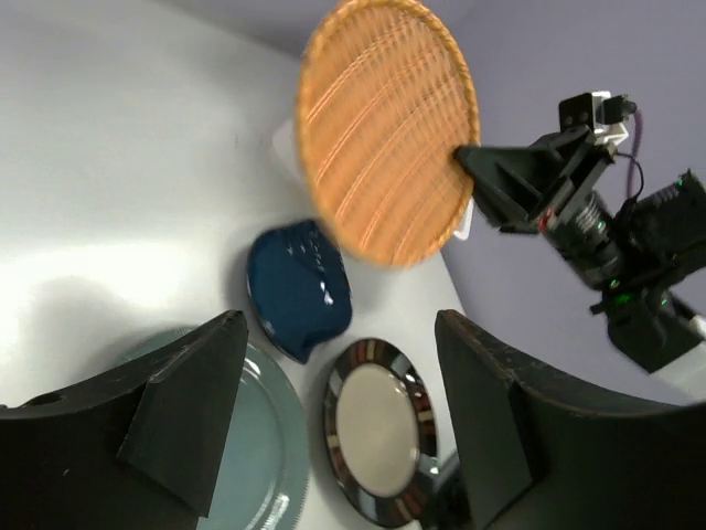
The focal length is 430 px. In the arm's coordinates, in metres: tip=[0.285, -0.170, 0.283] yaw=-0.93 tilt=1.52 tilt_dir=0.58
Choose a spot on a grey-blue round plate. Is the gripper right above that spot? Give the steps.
Grey-blue round plate: at (263, 475)
Spot straight below the gripper: (74, 443)
Gap right in the image ≈ 0.163 m
Gap up in the image ≈ -0.002 m
Image right, in the arm's axes = (cos(yaw), sin(yaw)) = (cos(-0.93), sin(-0.93)) = (0.598, -0.802)
Image up, in the arm's axes = (-sin(yaw), cos(yaw)) = (0.802, 0.598)
Move = gap right × image right + gap up × image up = 0.163 × (0.598, -0.802) + (-0.002) × (0.802, 0.598) = (0.096, -0.132) m
Target = tip + move = (0.285, -0.170) + (0.096, -0.132) = (0.381, -0.302) m
Length of the move = √(0.096² + (-0.132)²) = 0.163 m
Lined up (within 0.02 m)? 0.163 ≥ 0.02, so no
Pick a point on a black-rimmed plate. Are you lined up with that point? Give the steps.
Black-rimmed plate: at (378, 416)
Spot straight below the gripper: (74, 443)
Gap right in the image ≈ 0.330 m
Gap up in the image ≈ 0.087 m
Image right, in the arm's axes = (cos(yaw), sin(yaw)) = (cos(-0.93), sin(-0.93)) = (0.598, -0.802)
Image up, in the arm's axes = (-sin(yaw), cos(yaw)) = (0.802, 0.598)
Move = gap right × image right + gap up × image up = 0.330 × (0.598, -0.802) + 0.087 × (0.802, 0.598) = (0.267, -0.213) m
Target = tip + move = (0.285, -0.170) + (0.267, -0.213) = (0.552, -0.383) m
Length of the move = √(0.267² + (-0.213)²) = 0.342 m
Lined up (within 0.02 m)? 0.342 ≥ 0.02, so no
